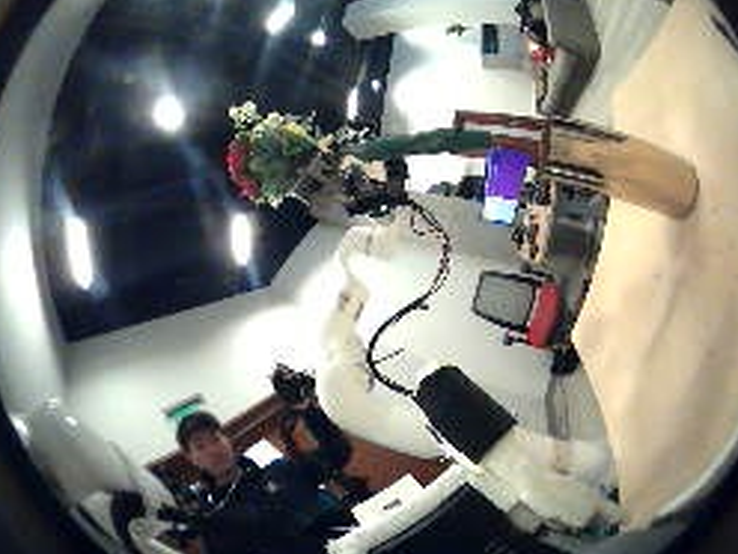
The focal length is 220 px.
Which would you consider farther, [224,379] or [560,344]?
[224,379]

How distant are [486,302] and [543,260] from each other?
0.81 metres

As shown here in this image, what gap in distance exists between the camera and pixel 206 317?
7.990 feet

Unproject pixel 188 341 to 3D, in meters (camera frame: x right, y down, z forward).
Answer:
(-1.940, 0.748, 2.042)

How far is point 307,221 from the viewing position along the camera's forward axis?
391.1 cm

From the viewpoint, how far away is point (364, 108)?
11.505 ft

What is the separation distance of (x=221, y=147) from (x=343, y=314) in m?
2.95

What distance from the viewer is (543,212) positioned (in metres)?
1.08

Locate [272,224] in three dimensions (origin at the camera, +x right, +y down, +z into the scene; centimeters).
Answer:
(-152.5, -78.1, 333.1)

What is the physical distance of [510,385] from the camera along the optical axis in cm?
169.1

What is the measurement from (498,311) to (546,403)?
0.98 metres

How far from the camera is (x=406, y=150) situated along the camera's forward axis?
29.9 centimetres

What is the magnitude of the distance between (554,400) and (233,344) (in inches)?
119.00

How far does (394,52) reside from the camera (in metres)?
3.11

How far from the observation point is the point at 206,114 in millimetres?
1880

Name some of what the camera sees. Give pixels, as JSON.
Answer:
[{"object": "bouquet", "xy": [278, 150]}]

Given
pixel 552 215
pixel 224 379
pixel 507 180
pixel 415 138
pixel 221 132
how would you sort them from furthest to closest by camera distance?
1. pixel 221 132
2. pixel 224 379
3. pixel 507 180
4. pixel 552 215
5. pixel 415 138

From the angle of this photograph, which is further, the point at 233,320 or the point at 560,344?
the point at 233,320
